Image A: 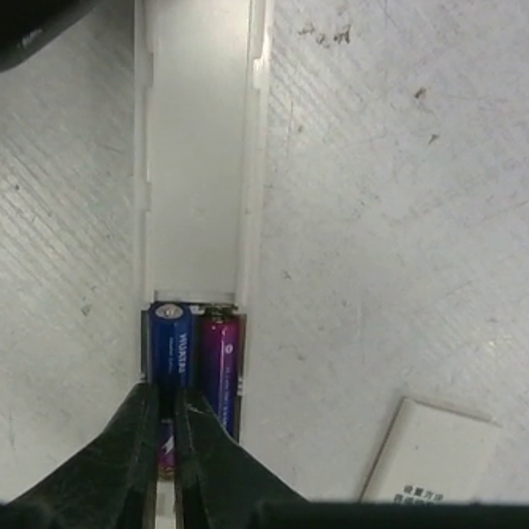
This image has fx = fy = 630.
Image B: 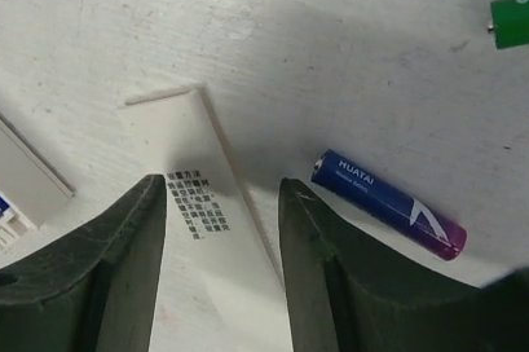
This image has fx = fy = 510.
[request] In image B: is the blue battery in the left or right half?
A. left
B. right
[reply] B
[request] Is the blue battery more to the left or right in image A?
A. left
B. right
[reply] A
